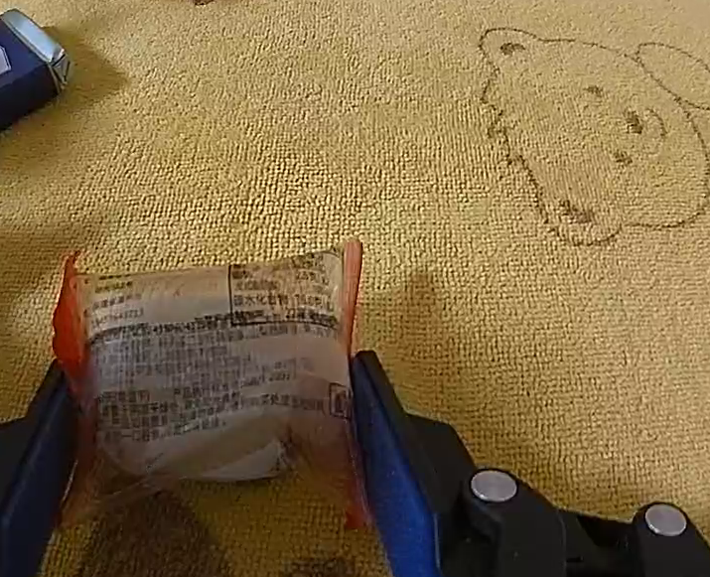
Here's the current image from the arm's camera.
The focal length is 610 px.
Determine the distance from the point at [681, 171] to the yellow-clothed counter at [418, 116]. Measure in centimeters. Leave out the unit. Answer: 8.8
What's the z-distance of the yellow-clothed counter at [418, 116] from the camera, in centimeters? Leave out the unit. Answer: 18.0
please estimate depth for the point at [681, 171]
Measure in centimeters. Leave out the unit. Answer: 17.2
Of the point at [138, 301] and the point at [54, 193], which sits deeper in the scene? Answer: point at [54, 193]
I'm trying to figure out if the point at [452, 299] or the point at [463, 535] is closer to the camera. Which? Answer: point at [463, 535]
